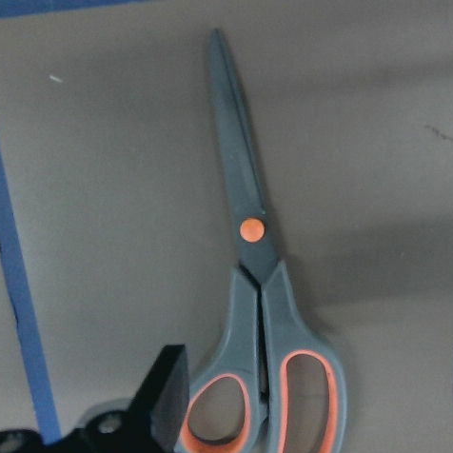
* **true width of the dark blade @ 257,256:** 1.3 cm
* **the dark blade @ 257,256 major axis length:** 10.2 cm
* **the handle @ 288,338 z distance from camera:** 18.7 cm
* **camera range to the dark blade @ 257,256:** 18.6 cm
